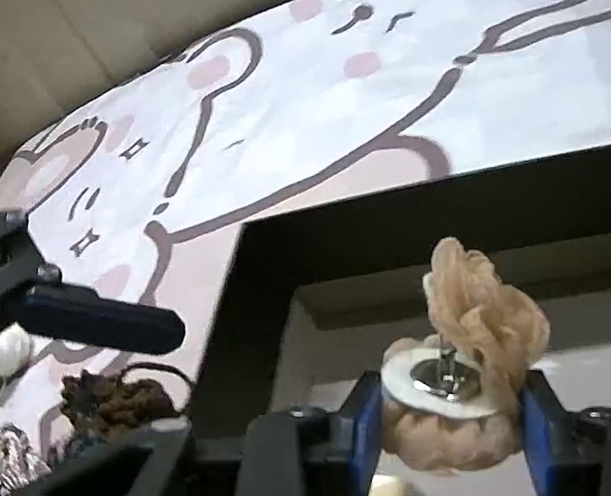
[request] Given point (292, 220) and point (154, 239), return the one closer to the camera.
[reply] Point (292, 220)
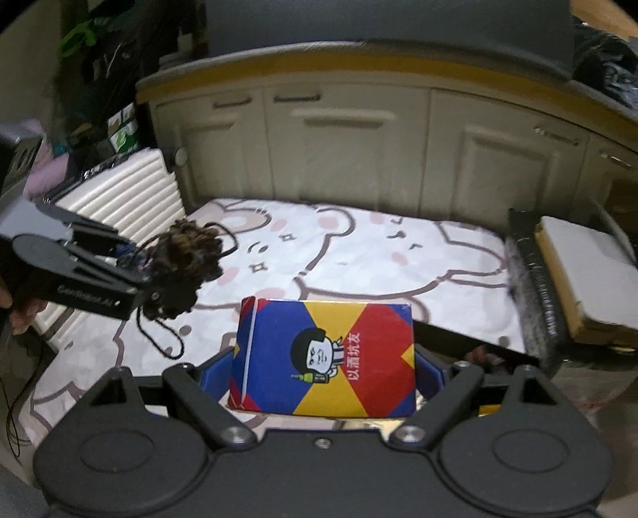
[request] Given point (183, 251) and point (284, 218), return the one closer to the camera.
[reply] Point (183, 251)
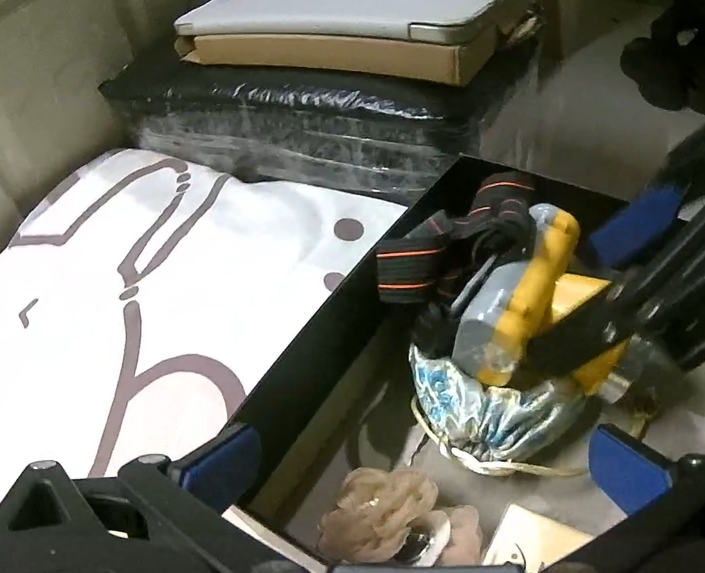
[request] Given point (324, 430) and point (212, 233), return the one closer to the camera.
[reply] Point (324, 430)
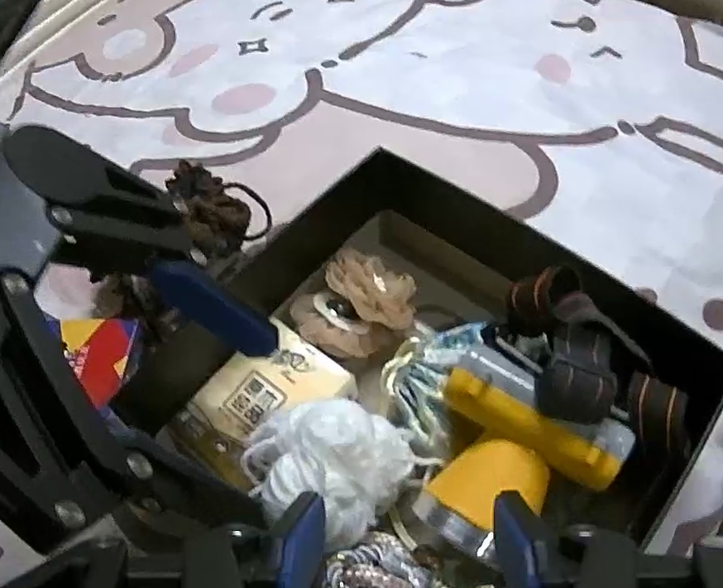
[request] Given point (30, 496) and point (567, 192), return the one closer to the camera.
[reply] Point (30, 496)
